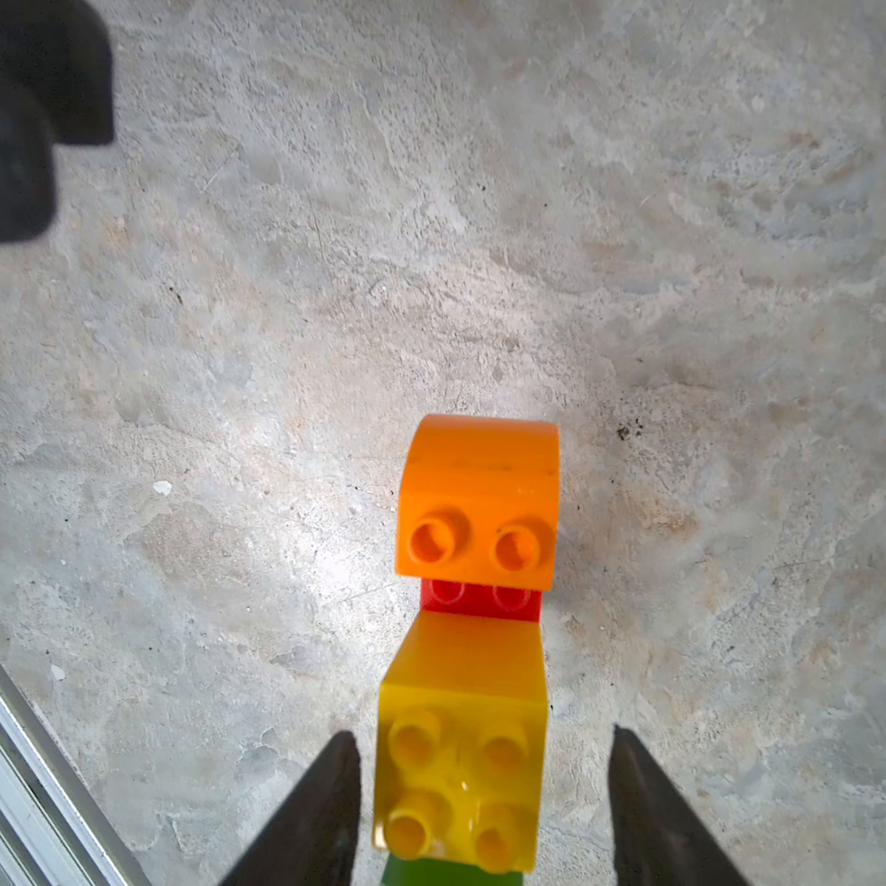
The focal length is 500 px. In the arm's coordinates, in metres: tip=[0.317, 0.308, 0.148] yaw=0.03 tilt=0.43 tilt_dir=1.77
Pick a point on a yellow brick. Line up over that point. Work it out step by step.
Yellow brick: at (460, 758)
Going straight down, the gripper lands at: (478, 754)
Gap right in the picture ≈ -0.003 m
Gap up in the picture ≈ 0.000 m
Picture right, in the arm's axes = (cos(yaw), sin(yaw)) = (cos(0.03), sin(0.03)) = (1.000, 0.030)
Picture up, in the arm's axes = (-sin(yaw), cos(yaw)) = (-0.030, 1.000)
Move = gap right × picture right + gap up × picture up = -0.003 × (1.000, 0.030) + 0.000 × (-0.030, 1.000) = (-0.003, 0.000) m
Goal = tip + move = (0.317, 0.308) + (-0.003, 0.000) = (0.314, 0.308) m
Length of the move = √((-0.003)² + 0.000²) = 0.003 m
Already lined up (within 0.02 m)? 0.003 < 0.02, so yes
